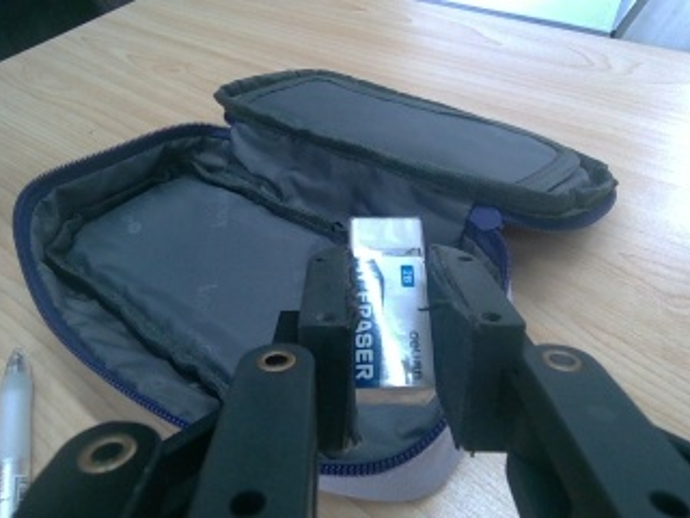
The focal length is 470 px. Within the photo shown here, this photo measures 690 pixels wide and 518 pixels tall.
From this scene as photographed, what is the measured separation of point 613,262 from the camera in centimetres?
21.8

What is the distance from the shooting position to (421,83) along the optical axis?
0.336 metres

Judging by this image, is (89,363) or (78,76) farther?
(78,76)

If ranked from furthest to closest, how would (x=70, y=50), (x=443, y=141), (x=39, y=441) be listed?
(x=70, y=50), (x=443, y=141), (x=39, y=441)

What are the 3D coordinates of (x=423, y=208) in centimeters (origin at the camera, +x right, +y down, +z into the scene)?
(3.5, -2.3, 20.8)

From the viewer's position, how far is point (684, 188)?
0.803 feet

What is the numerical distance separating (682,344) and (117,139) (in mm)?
344

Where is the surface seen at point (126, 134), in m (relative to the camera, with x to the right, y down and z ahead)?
(-0.152, -0.086, 0.326)

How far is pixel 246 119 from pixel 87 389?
0.525 ft

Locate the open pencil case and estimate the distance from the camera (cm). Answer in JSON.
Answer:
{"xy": [162, 260], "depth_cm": 23.1}

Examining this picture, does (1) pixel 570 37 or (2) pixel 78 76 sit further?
(2) pixel 78 76

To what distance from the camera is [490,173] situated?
0.196 meters

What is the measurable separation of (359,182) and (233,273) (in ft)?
0.246

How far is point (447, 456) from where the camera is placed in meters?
0.151

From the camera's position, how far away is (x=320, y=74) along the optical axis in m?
0.327

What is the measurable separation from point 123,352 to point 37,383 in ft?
0.206

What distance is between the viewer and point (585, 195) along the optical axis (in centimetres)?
19.0

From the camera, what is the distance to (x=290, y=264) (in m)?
0.226

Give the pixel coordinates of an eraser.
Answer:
(391,314)
